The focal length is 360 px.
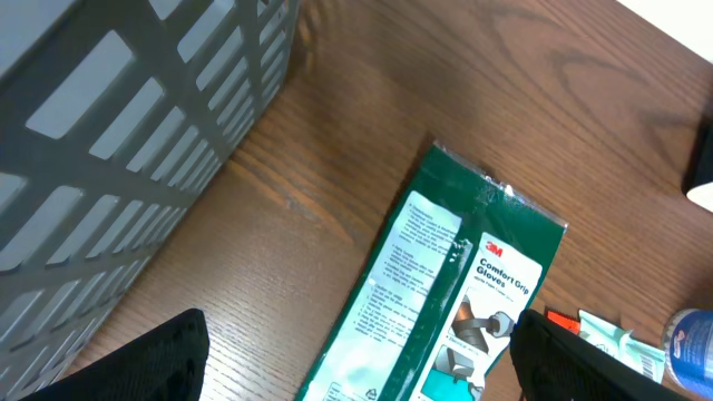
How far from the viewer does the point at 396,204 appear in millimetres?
304

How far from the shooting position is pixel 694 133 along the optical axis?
36.5 centimetres

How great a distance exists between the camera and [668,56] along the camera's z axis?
37.1 cm

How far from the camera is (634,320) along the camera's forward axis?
0.328 meters

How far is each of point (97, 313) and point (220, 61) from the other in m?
0.161

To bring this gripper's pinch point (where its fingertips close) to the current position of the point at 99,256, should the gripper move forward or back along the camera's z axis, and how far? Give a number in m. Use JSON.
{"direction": "forward", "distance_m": 0.050}

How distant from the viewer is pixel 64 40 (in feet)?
0.208

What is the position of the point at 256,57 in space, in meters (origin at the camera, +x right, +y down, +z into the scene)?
(-0.047, -0.066, 0.165)

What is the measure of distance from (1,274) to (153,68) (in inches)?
2.53

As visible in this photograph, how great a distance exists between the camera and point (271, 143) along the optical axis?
0.962 ft

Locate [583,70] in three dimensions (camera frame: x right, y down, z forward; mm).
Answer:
(220, -128, 352)

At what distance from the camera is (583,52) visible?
0.354 metres

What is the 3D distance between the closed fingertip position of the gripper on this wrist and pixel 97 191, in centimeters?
8.7

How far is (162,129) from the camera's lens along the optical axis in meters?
0.122

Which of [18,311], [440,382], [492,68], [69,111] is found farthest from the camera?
[492,68]

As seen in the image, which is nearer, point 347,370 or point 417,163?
point 347,370

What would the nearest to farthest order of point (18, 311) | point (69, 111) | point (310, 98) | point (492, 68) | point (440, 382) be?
point (69, 111) → point (18, 311) → point (440, 382) → point (310, 98) → point (492, 68)

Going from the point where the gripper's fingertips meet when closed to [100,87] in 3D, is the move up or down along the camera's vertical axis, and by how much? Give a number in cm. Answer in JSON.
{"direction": "up", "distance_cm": 5.9}

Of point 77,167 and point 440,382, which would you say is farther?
point 440,382

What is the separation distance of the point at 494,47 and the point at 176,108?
309 millimetres

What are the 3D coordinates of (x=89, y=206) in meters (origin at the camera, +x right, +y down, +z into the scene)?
(-0.083, 0.002, 0.110)

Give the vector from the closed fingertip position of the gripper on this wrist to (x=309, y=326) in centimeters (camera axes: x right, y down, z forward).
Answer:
(-3.8, 6.4, 18.6)

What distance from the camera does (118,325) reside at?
0.259 metres

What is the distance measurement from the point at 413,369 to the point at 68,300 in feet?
0.721

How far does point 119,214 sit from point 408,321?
0.693ft

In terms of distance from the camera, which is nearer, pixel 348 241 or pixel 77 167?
pixel 77 167

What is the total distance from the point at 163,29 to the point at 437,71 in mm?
277
